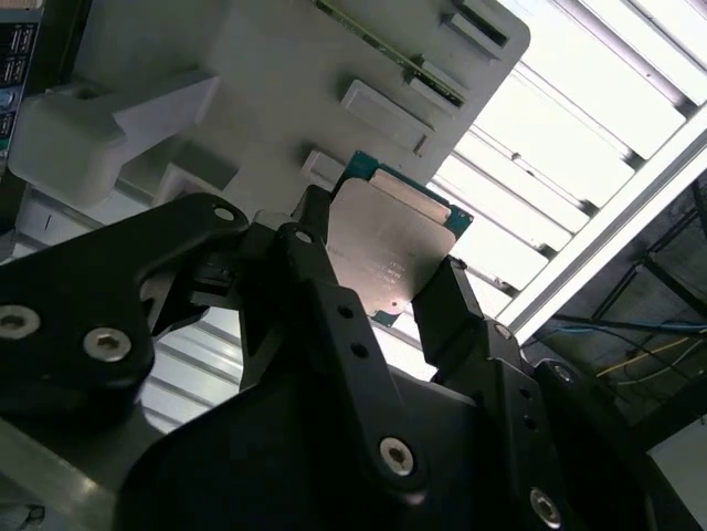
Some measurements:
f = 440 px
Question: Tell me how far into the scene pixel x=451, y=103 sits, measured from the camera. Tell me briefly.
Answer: Approximately 237 mm.

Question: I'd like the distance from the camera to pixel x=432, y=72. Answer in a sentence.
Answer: The depth is 228 mm.

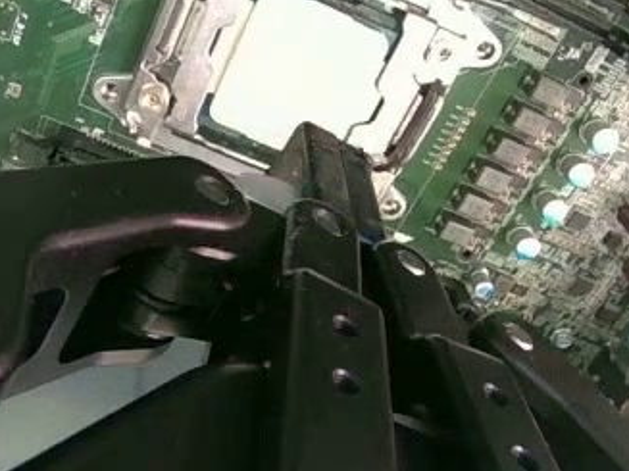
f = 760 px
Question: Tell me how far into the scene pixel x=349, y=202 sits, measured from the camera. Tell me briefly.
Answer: Approximately 140 mm.

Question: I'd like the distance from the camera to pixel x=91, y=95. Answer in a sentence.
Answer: The depth is 223 mm.

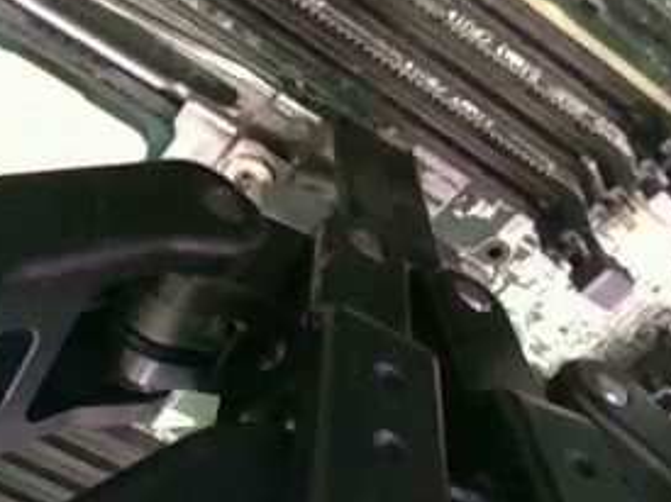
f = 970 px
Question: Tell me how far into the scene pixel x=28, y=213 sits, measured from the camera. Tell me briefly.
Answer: Approximately 92 mm.

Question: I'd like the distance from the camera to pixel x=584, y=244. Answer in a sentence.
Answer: The depth is 155 mm.

